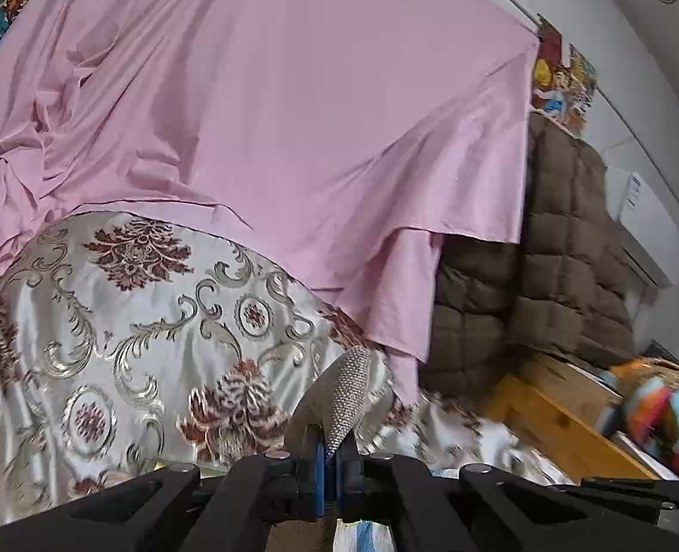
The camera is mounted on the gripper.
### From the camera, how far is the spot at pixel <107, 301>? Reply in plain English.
Looks like 51.8 centimeters.

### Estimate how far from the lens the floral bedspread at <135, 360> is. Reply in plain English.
Close to 49.1 centimeters.

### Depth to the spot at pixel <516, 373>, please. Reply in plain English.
I'd say 83.2 centimeters.

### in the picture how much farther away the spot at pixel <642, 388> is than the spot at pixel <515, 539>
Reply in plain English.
About 57.1 centimeters further away.

